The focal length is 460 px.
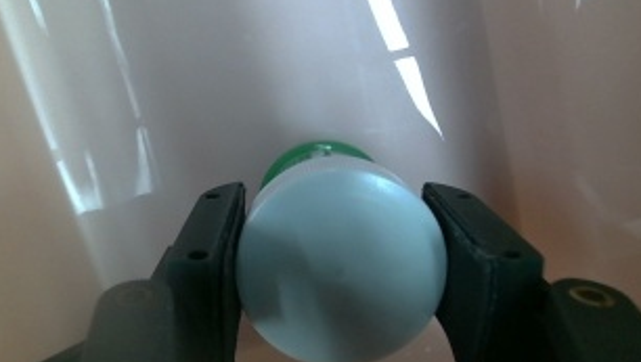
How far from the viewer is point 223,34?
14.9cm

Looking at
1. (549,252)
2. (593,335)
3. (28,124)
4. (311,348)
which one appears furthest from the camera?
(549,252)

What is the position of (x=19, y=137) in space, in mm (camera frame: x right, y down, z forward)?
(-100, -15, 146)

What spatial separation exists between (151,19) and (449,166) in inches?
4.37

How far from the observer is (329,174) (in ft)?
0.27

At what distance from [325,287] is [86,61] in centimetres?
11.8

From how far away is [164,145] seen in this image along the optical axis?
0.508ft

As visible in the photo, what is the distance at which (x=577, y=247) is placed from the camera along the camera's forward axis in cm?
16.6

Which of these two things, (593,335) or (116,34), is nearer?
(593,335)

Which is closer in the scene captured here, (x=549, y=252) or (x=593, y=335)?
(x=593, y=335)

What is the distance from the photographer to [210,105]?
0.501ft

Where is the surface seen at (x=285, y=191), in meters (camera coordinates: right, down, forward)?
(-0.006, 0.002, 0.082)

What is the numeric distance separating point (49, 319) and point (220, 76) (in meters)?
0.11

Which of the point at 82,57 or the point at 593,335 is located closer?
the point at 593,335

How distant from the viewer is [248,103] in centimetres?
15.3

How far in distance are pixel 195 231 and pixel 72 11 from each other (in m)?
0.11

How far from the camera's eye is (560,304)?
0.223ft

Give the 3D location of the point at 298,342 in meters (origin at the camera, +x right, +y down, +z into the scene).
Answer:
(-0.004, 0.031, 0.085)

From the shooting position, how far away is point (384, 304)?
0.09 m

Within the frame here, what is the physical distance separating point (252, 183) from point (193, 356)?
88mm

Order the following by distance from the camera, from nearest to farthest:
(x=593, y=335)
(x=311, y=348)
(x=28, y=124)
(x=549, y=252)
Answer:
(x=593, y=335) → (x=311, y=348) → (x=28, y=124) → (x=549, y=252)

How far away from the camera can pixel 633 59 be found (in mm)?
154

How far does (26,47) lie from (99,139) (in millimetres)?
38
